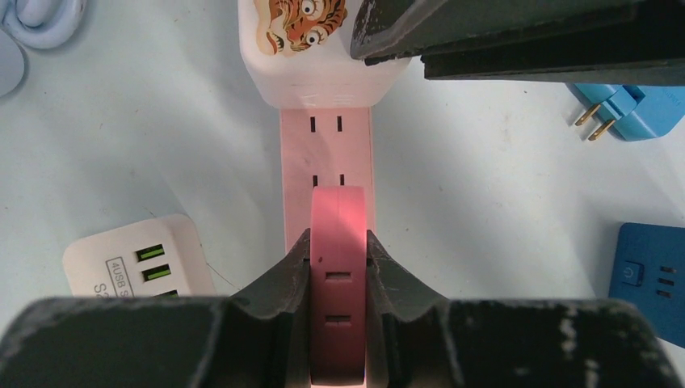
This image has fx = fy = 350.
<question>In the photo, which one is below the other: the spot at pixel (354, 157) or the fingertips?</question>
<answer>The fingertips.</answer>
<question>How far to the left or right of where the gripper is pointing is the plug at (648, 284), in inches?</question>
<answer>6.6 in right.</answer>
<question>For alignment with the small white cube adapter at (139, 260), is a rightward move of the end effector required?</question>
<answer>No.</answer>
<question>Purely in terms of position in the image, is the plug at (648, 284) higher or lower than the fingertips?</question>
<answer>Lower.</answer>
